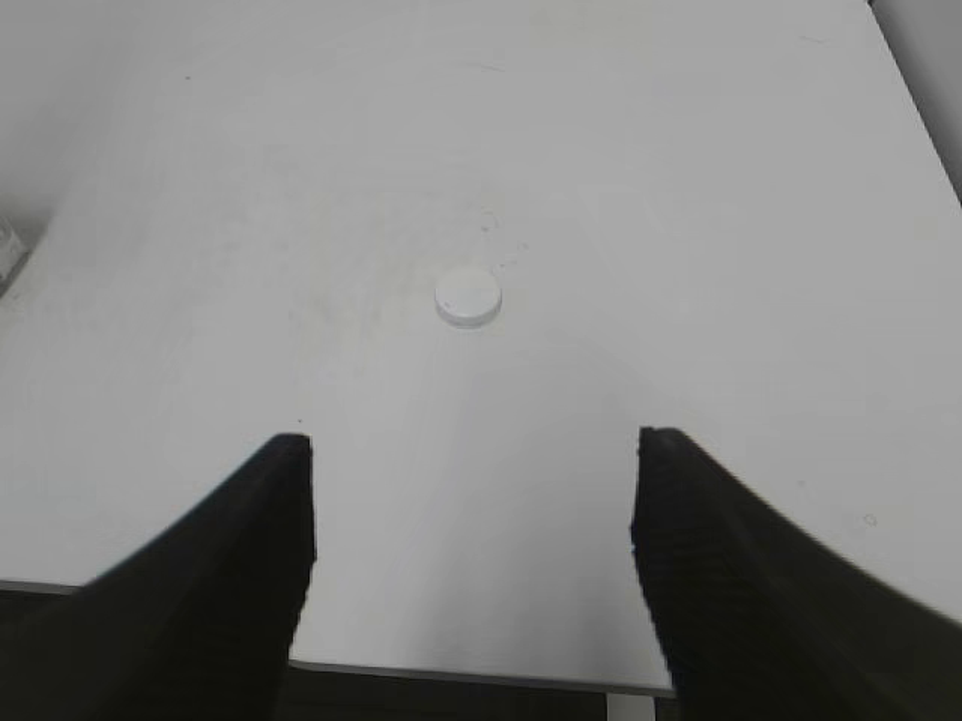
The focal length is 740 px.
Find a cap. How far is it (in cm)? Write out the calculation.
Pixel: (469, 295)
Edge pixels: (435, 297), (501, 297)
Apparent size = 501 - 435 = 66 px
Actual size ≈ 3.9 cm
Depth = focal length * actual size / apparent size = 740 * 3.9 / 66 = 43.7 cm
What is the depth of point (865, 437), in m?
0.391
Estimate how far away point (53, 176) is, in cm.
49.2
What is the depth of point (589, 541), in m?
0.352
